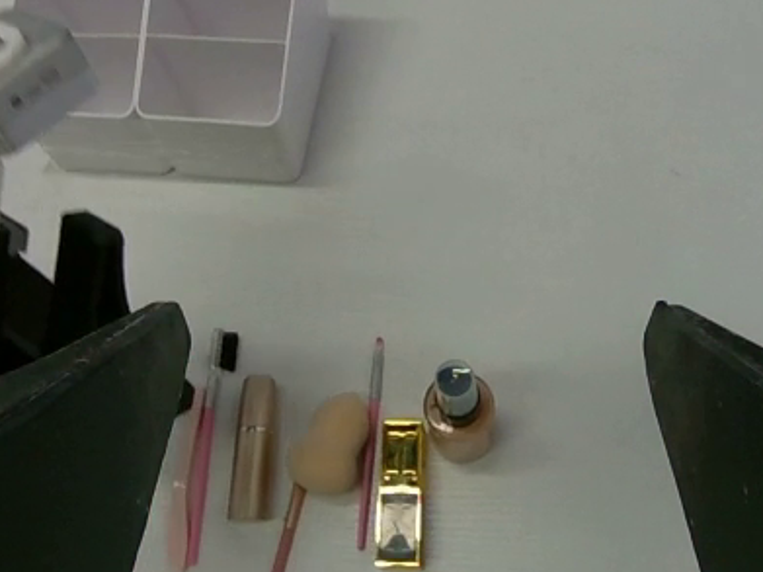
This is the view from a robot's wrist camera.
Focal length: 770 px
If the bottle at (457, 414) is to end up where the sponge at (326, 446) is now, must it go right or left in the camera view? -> Left
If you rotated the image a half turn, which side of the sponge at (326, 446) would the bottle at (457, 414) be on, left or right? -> Left
